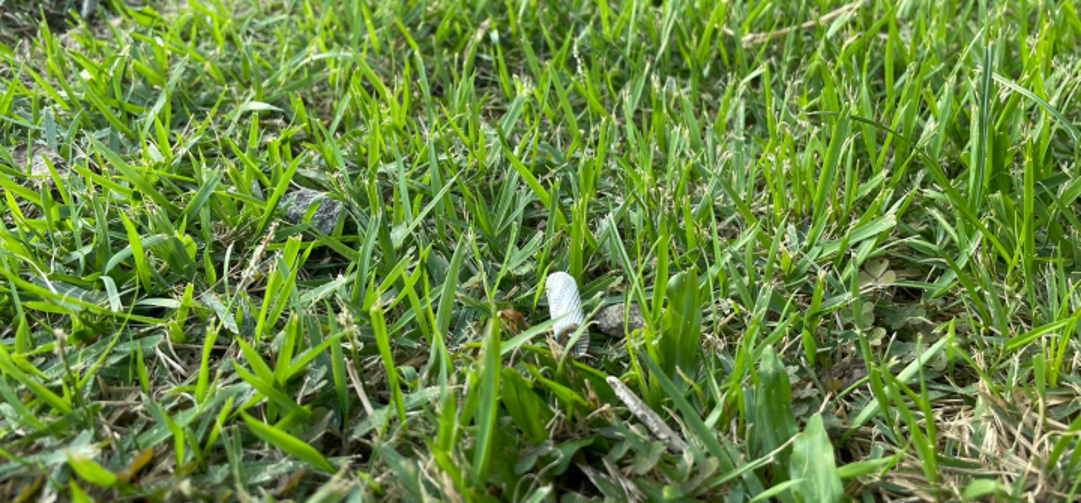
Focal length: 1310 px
How far is the white litter object at <566, 310> from where the picture was taken? Reply in plain English. -> Depth: 49.6 centimetres.
